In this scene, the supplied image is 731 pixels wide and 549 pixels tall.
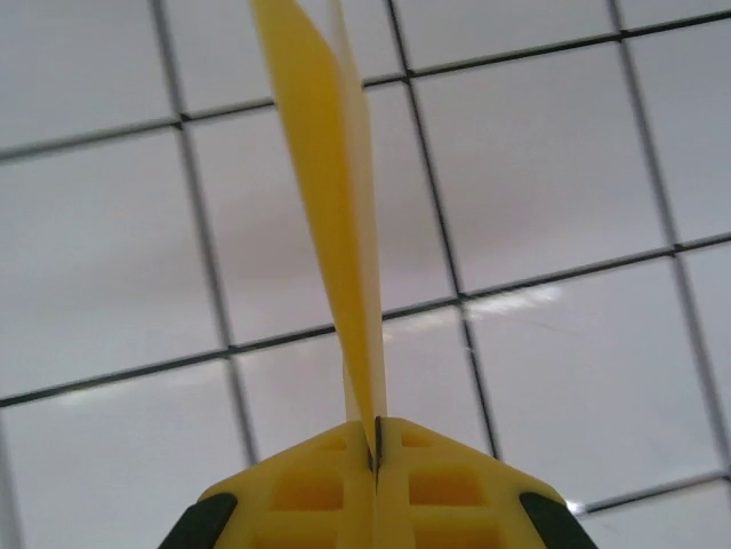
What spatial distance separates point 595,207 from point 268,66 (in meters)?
0.155

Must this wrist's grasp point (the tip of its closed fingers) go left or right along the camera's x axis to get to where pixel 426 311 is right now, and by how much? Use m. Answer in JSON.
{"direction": "right", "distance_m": 0.024}

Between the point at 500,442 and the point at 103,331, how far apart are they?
0.174 m

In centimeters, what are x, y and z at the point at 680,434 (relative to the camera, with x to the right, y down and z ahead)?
(13.8, 6.8, 19.6)

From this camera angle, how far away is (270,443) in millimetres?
187

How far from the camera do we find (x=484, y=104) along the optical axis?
0.652 feet

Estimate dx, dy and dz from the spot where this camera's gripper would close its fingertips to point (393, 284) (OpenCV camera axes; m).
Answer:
(0.010, -0.032, 0.100)

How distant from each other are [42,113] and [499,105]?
0.196 m

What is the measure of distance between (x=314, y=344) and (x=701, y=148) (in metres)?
0.195

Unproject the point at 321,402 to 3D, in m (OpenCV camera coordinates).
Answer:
(-0.018, 0.051, 0.189)

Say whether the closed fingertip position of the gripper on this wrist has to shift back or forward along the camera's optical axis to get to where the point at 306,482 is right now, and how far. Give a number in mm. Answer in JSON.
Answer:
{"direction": "back", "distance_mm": 23}

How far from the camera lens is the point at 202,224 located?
0.623 feet

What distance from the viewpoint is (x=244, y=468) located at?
0.186 metres

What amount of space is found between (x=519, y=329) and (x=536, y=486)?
13.8cm

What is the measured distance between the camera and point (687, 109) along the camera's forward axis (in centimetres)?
20.4

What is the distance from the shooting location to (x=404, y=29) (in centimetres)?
19.8

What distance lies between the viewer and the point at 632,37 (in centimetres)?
20.5

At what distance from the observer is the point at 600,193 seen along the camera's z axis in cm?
20.0

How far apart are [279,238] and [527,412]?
13.0 centimetres

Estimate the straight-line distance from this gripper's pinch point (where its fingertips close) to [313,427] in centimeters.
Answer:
10.2

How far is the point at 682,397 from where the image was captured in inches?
7.76

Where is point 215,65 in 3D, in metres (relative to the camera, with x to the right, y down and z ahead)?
(-0.065, -0.092, 0.193)
